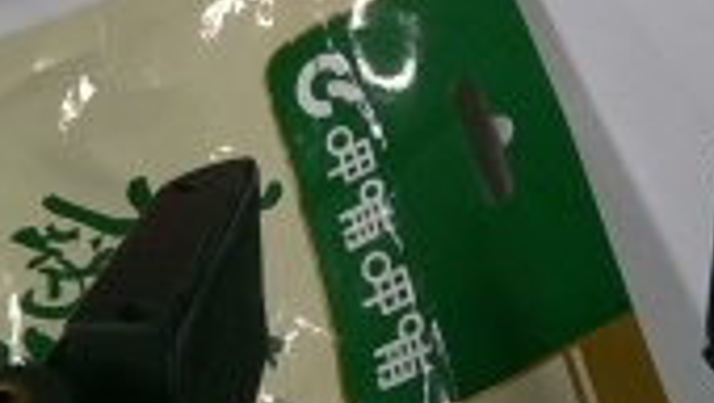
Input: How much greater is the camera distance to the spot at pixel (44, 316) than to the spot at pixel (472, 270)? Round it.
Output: 2 centimetres
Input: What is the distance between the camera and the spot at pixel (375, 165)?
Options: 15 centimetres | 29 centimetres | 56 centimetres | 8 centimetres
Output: 15 centimetres
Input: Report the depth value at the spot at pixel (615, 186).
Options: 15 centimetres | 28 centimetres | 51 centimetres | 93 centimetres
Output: 15 centimetres
